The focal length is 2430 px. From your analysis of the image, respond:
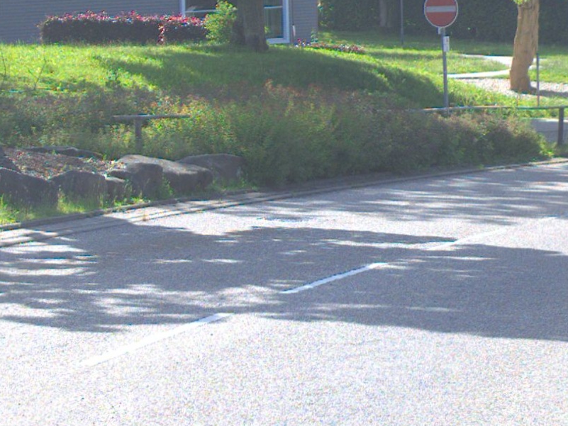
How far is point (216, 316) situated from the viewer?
16150mm

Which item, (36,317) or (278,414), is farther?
(36,317)

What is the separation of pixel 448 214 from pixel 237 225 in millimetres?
3377

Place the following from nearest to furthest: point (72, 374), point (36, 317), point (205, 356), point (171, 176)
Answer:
point (72, 374) < point (205, 356) < point (36, 317) < point (171, 176)

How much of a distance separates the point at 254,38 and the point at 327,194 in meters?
31.7

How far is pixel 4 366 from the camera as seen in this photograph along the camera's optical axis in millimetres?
13285

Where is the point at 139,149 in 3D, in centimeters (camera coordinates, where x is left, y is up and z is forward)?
(179, 78, 3005)

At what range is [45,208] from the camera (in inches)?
974

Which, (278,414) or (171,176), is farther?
(171,176)

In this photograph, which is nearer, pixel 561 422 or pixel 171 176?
pixel 561 422

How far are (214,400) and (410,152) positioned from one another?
72.2 feet

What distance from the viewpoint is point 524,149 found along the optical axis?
38.9m

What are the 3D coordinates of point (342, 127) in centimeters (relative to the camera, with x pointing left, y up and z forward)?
(-77, 111, 3187)

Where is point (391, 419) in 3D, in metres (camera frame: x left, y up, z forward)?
(-0.51, -0.96, 11.43)

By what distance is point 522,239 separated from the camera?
23.6 meters

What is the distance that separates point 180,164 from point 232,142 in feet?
8.76

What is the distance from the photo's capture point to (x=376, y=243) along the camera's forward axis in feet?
74.8

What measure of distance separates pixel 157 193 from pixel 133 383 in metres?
14.1

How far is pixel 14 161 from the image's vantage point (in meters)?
26.1

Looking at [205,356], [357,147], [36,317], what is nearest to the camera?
[205,356]

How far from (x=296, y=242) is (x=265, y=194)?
21.1 ft

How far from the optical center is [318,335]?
588 inches

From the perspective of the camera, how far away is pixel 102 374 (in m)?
12.9
